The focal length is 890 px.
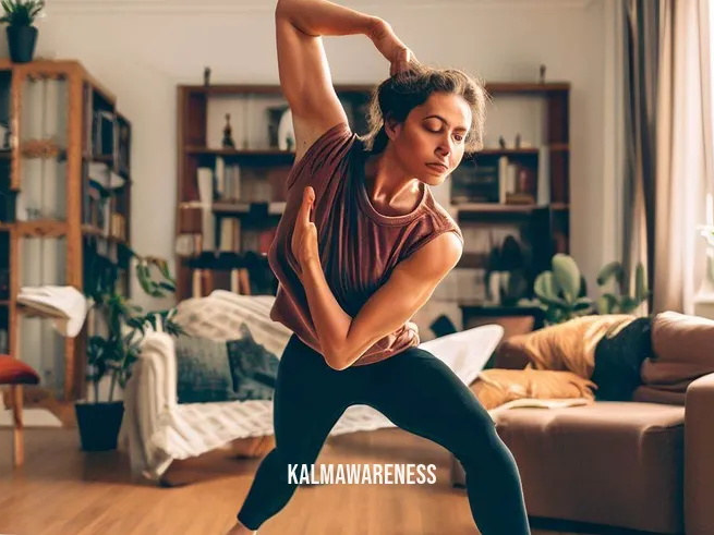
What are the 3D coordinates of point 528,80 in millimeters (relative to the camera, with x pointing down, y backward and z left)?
(-1288, -6137, -1176)

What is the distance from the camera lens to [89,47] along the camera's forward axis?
625cm

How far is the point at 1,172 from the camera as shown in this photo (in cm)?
560

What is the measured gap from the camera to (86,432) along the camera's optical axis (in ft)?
15.3

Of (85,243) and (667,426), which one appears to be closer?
(667,426)

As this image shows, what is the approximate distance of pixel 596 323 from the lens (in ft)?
12.5

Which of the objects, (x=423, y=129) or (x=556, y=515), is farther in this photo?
(x=556, y=515)

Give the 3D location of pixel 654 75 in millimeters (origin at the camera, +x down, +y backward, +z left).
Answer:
(-1046, -4869, -1623)

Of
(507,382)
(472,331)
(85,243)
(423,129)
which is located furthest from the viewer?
(85,243)

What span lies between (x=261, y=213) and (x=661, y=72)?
2711 millimetres

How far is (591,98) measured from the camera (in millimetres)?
6108

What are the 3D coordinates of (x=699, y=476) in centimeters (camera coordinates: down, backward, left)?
(63, -267, -103)

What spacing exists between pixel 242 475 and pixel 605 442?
1.70 meters

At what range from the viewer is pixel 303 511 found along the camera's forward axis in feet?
10.7

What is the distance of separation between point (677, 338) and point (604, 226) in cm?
243

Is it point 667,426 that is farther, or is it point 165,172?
point 165,172

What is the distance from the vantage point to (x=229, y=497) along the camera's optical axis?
3517 mm

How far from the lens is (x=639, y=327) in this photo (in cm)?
364

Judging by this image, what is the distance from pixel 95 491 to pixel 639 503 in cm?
211

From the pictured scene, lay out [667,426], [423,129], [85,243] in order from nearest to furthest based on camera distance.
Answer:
[423,129] < [667,426] < [85,243]

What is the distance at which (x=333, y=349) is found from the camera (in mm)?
1182

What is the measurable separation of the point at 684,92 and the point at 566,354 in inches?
63.8

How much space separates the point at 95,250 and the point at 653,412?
12.2ft
